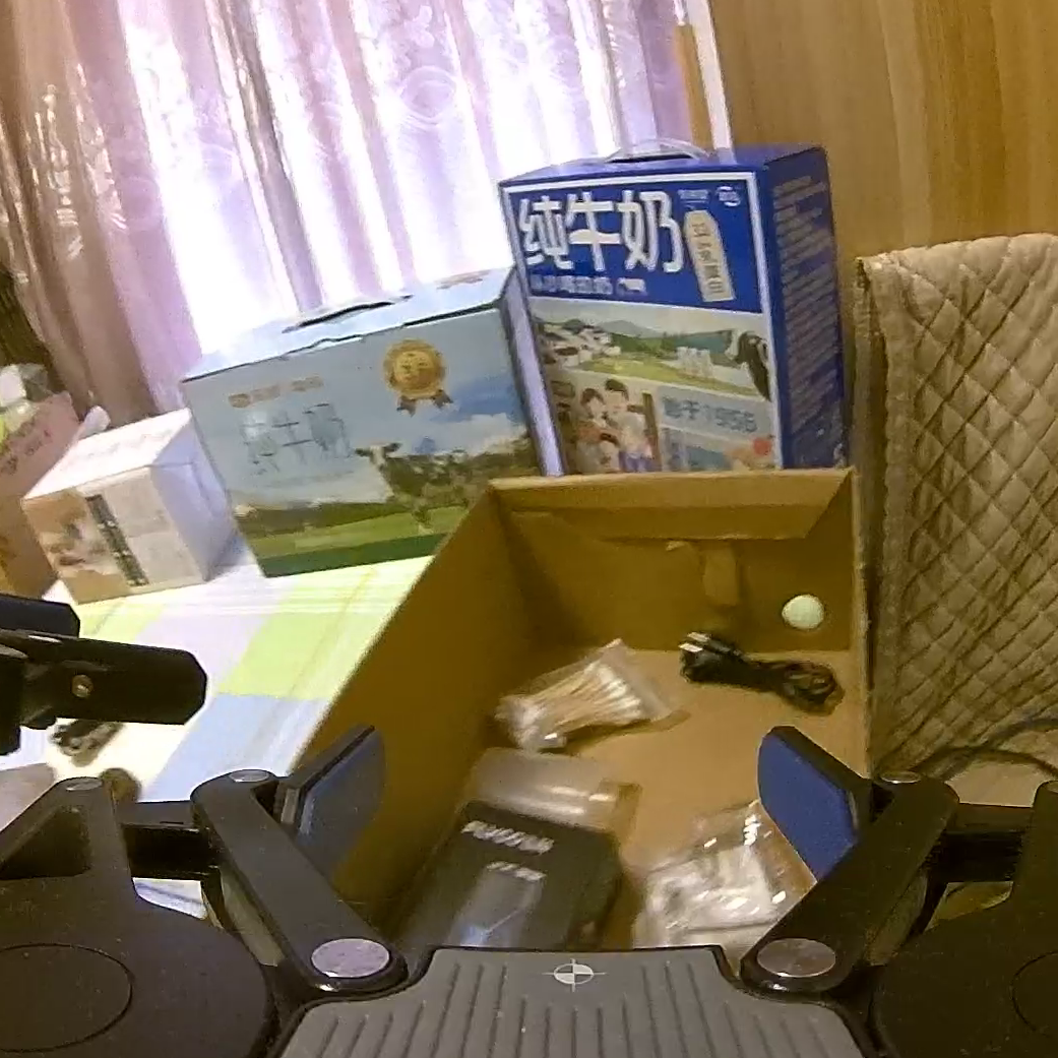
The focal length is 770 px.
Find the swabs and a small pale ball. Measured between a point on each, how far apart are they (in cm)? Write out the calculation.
Swabs: pixel (583, 693), depth ≈ 44.0 cm
Small pale ball: pixel (806, 609), depth ≈ 43.6 cm
Offset across the image ≈ 14.0 cm
Depth offset = 44.0 - 43.6 = 0.4 cm
Distance = √(offset across the image² + depth offset²) = √(14.0² + 0.4²) = 14.0 cm
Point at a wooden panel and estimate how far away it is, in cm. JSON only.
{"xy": [983, 37], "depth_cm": 41.1}
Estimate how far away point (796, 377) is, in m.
0.461
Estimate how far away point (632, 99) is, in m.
1.151
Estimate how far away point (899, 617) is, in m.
0.620
